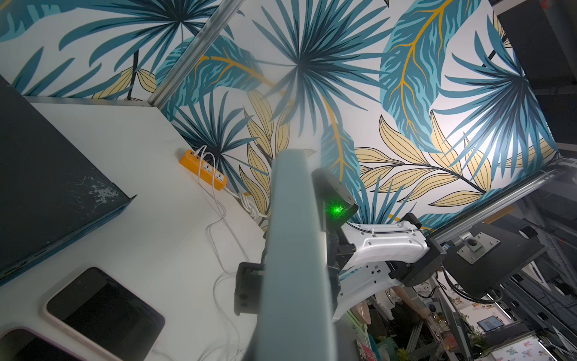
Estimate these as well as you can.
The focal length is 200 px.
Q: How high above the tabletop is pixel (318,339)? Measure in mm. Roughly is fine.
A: About 369 mm
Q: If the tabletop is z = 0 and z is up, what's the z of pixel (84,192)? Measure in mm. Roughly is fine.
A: About 44 mm
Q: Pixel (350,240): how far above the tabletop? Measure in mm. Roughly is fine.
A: About 330 mm
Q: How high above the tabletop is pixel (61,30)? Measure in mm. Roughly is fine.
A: About 136 mm
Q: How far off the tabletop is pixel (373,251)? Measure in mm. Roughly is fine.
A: About 344 mm
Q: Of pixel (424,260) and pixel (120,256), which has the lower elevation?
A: Pixel (120,256)
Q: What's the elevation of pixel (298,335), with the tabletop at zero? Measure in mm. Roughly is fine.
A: About 366 mm
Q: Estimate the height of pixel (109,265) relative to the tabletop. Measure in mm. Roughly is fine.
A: About 0 mm
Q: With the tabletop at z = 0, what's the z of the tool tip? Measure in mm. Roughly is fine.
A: About 342 mm
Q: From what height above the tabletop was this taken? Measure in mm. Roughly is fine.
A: About 398 mm
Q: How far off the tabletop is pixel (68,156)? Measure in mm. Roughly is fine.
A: About 47 mm
